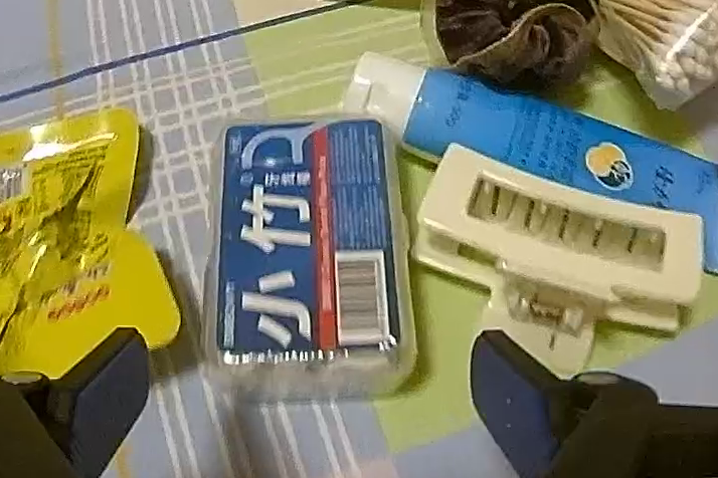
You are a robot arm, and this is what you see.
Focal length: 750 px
Which direction, left or right from the camera's perspective, does the blue-and-red tissue pack seen at (309, 256) travel if someone pushes it directly away from the yellow snack packet seen at (50, 246)?
=> right
Splitting the image down the middle and listing items per half, on which half's list, left or right, does the dark scrunchie seen at (518, 10) appear?
=> right
If the image were mirrored left-to-right, which side would the yellow snack packet seen at (50, 246) be on relative to the blue-and-red tissue pack seen at (309, 256), right or left?
=> right
With the camera held level facing south, which way from centre lies the blue tube seen at (528, 136), east or west?
=> west
